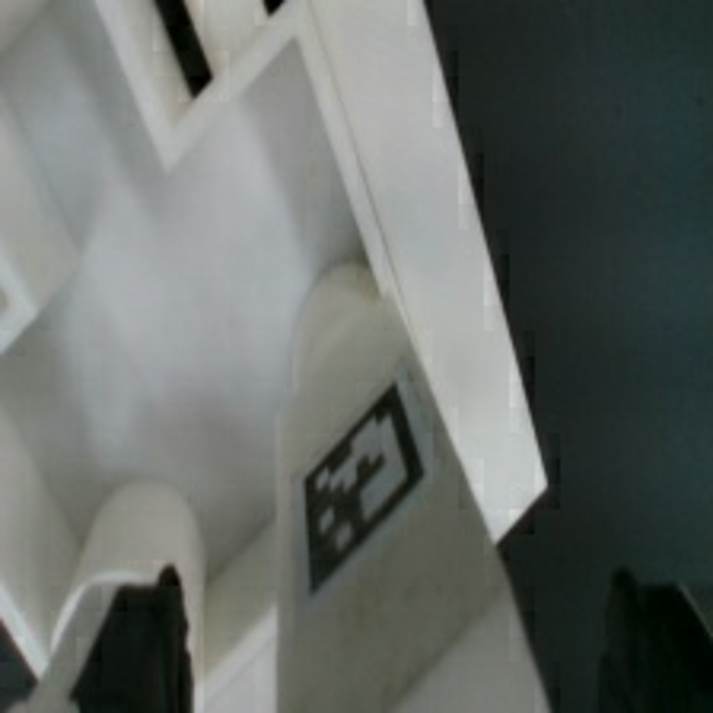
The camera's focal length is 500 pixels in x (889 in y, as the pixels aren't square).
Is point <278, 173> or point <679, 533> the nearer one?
Point <278, 173>.
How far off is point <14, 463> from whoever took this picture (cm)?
13 cm.
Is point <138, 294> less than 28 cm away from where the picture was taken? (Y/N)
Y.
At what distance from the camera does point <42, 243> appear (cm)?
12 cm.
